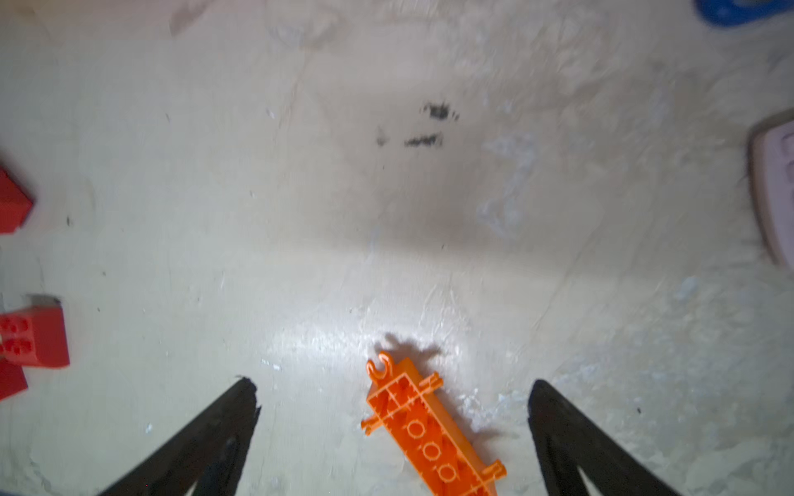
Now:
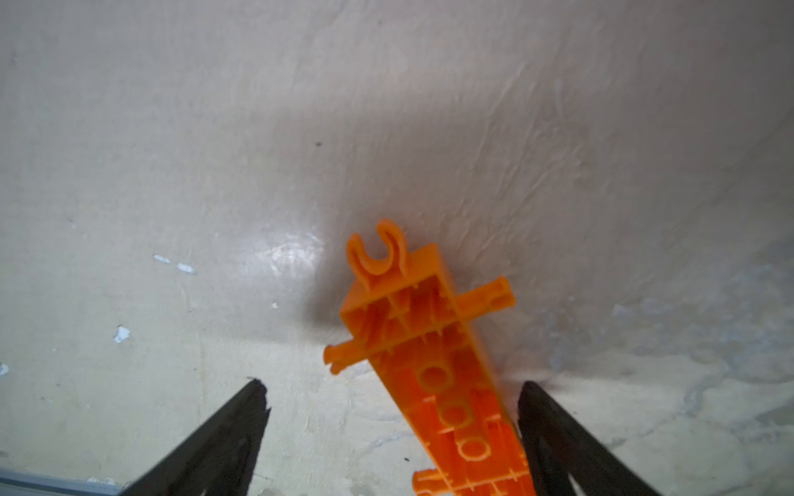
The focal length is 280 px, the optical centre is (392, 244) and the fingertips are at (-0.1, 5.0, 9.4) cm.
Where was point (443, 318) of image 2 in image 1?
[413, 396]
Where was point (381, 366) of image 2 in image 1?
[389, 426]
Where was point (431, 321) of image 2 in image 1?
[408, 398]
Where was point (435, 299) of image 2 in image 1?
[408, 386]
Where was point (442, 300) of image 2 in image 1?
[410, 387]
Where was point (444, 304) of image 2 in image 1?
[412, 389]
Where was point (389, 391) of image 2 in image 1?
[395, 440]
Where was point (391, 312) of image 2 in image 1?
[389, 396]
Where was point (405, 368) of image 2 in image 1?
[400, 426]
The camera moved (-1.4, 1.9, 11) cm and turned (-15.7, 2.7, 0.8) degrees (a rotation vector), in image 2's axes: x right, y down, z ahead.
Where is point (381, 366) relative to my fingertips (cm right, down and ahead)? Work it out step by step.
Same point in image 1: (389, 426)
Lens distortion: small, but non-square pixels can throw off triangulation
Depth ≈ 8.2 cm
Right of the camera ≈ -0.3 cm
Down from the camera ≈ 3.3 cm
Offset = (right, down, depth) - fingertips = (-0.3, 3.3, 8.2) - (-0.1, 5.0, 9.4) = (-0.2, -1.7, -1.2) cm
Would the fingertips close on that exact spot? no
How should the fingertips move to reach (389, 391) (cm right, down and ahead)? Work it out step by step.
Same point in image 1: (395, 440)
Lens distortion: small, but non-square pixels can throw off triangulation
Depth ≈ 8.3 cm
Right of the camera ≈ -0.1 cm
Down from the camera ≈ 4.1 cm
Offset = (right, down, depth) - fingertips = (-0.1, 4.1, 8.3) - (-0.1, 5.0, 9.4) = (0.0, -0.9, -1.1) cm
Would the fingertips close on that exact spot? maybe
